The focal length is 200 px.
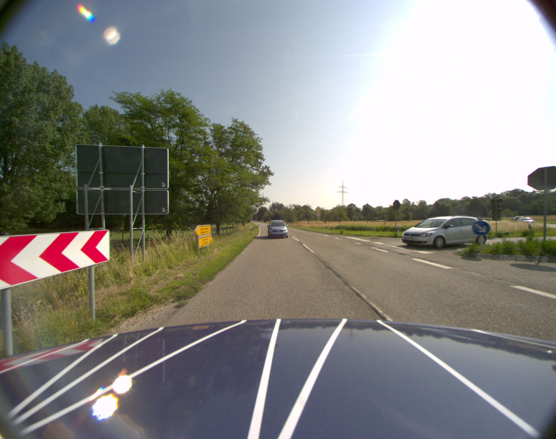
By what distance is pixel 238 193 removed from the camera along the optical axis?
72.3 feet

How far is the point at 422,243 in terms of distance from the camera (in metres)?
9.44

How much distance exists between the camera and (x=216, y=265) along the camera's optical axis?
7175 mm

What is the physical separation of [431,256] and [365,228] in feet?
42.1

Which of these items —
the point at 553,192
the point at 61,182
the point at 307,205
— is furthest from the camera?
the point at 307,205

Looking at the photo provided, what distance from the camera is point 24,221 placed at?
36885 millimetres

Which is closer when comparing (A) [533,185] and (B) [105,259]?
(B) [105,259]

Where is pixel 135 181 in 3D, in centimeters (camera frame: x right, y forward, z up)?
(-408, 556, 113)

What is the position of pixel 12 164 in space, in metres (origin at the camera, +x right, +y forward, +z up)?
(-52.54, 38.52, 11.37)

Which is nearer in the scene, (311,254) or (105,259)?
(105,259)

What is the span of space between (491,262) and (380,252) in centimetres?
362

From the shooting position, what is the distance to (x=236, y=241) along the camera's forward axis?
15.8 m

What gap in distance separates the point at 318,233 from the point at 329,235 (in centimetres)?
195

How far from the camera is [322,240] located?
15.4 m

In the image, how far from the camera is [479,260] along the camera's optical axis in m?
7.24

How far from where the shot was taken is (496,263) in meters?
6.73

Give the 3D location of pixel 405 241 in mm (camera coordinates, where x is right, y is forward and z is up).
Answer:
(6601, 10158, -1056)

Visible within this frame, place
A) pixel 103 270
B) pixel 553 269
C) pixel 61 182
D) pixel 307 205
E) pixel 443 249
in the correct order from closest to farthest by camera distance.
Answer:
pixel 103 270 → pixel 553 269 → pixel 443 249 → pixel 61 182 → pixel 307 205

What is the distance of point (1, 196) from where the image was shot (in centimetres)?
3008

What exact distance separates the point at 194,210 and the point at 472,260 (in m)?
25.9

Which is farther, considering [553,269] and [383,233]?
[383,233]

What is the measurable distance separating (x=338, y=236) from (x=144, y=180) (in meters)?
16.0

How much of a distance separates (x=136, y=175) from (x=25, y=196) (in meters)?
46.7
